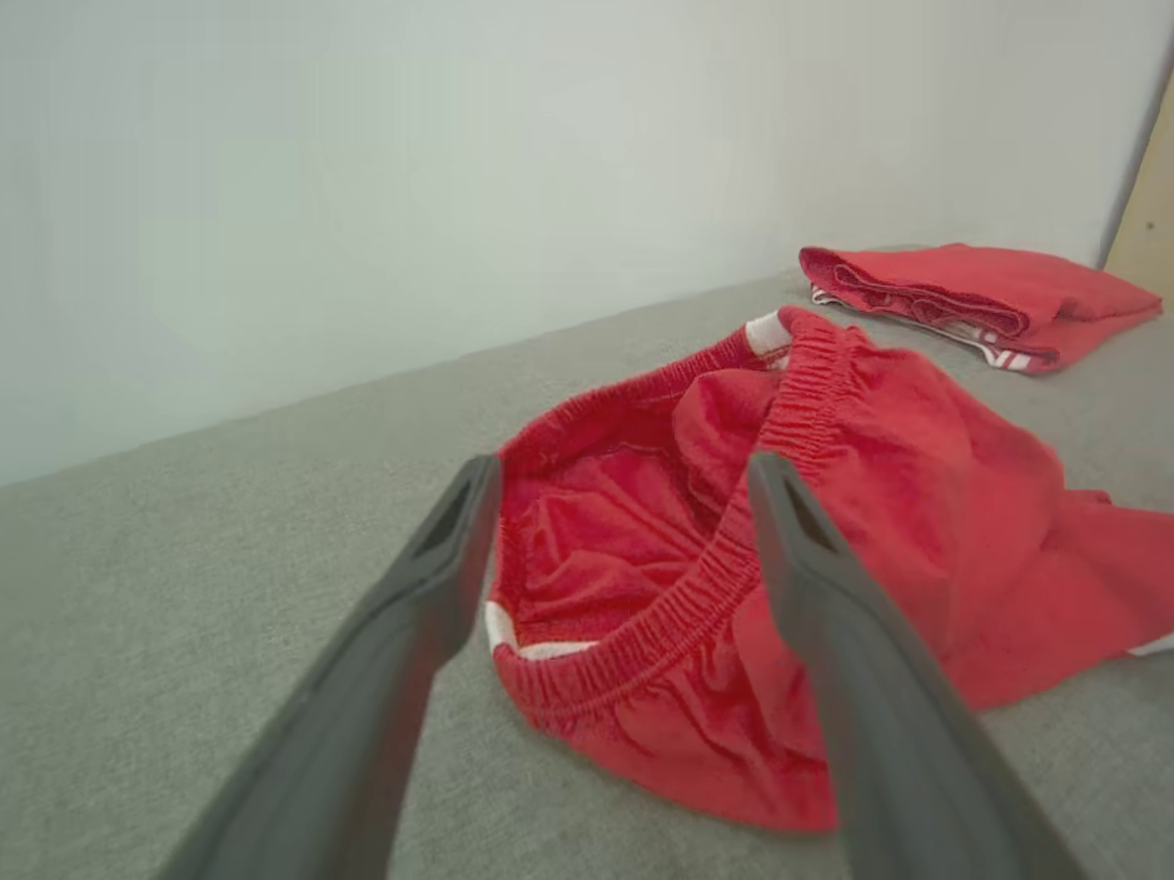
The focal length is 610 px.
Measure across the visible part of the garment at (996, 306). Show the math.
Physical span ~ 23.2 cm
Opposite edges: (805, 275), (1126, 328)
Apparent span = sqrt((1126 - 805)**2 + (328 - 275)**2) = 325 px
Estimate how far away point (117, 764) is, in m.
0.17
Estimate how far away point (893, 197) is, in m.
0.81
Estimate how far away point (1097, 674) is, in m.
0.20
